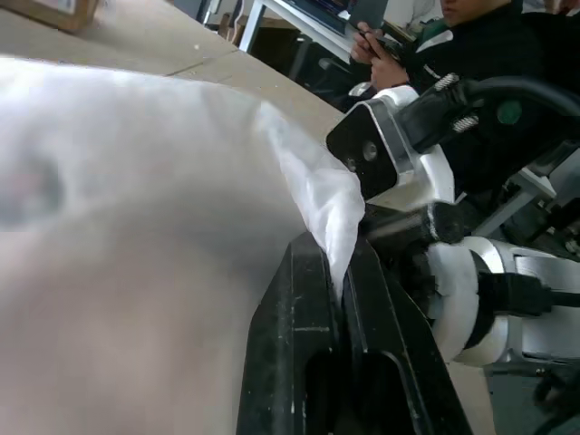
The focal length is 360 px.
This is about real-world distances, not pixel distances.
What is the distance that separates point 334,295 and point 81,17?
42.1 centimetres

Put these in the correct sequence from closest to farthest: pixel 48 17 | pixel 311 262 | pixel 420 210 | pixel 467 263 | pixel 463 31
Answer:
pixel 311 262 < pixel 420 210 < pixel 467 263 < pixel 48 17 < pixel 463 31

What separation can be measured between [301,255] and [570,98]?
0.318 feet

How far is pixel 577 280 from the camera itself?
0.163 m

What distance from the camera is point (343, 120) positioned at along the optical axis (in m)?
0.143

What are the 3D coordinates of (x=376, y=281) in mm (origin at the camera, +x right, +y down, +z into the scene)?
(16, 12, 67)

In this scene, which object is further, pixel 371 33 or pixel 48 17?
pixel 371 33

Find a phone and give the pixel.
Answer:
(370, 33)

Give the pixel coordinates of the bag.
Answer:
(137, 217)

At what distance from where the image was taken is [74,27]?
13.91 inches

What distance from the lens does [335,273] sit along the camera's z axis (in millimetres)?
70

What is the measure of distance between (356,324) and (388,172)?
0.084m

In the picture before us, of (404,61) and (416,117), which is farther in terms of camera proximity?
(404,61)

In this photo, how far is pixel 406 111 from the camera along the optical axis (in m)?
0.133

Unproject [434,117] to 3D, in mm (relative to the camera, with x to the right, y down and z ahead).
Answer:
(49, -35, 121)

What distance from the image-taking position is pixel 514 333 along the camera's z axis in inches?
5.71

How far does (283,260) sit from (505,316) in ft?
0.372

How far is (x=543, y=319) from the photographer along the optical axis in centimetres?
14.9

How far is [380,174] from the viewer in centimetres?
13.5
